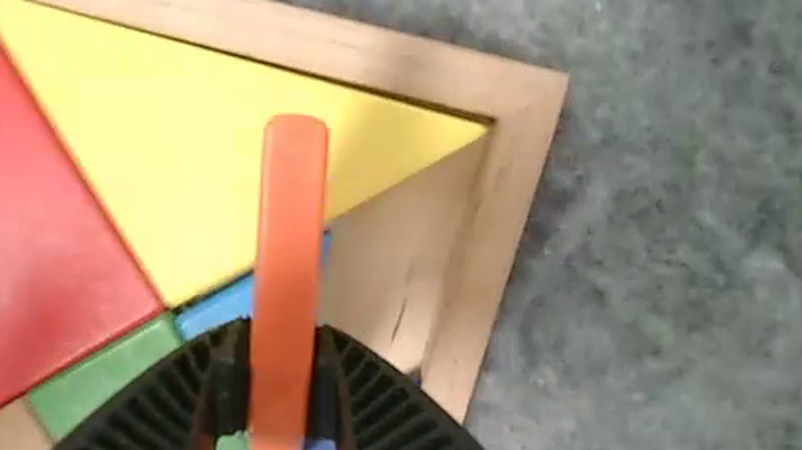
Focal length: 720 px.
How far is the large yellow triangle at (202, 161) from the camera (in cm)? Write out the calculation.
True size ~ 5.1 cm
Edge pixels: (165, 303), (231, 56)
Apparent size = sqrt((231 - 165)**2 + (303 - 56)**2) = 256 px
Distance from the camera = focal length * true size / apparent size = 720 * 5.1 / 256 = 14.3 cm
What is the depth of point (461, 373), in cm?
14.4
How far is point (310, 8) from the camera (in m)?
0.14
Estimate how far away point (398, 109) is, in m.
0.13
